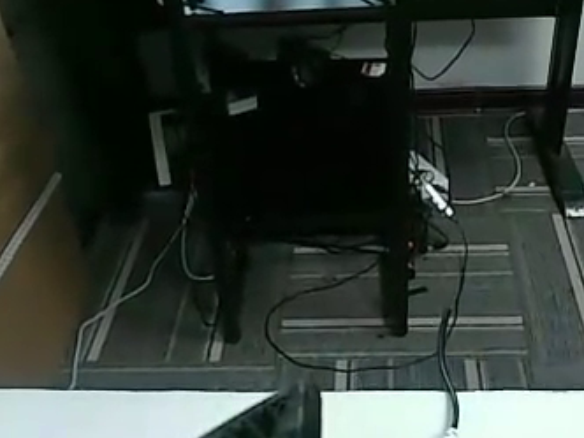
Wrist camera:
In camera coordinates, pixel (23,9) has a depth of 151.6 cm.
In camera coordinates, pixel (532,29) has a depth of 198.8 cm.
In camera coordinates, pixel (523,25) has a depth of 198.5 cm.
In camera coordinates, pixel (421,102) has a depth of 213.4 cm.
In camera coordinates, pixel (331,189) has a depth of 155.8 cm.
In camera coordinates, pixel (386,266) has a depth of 147.9 cm.
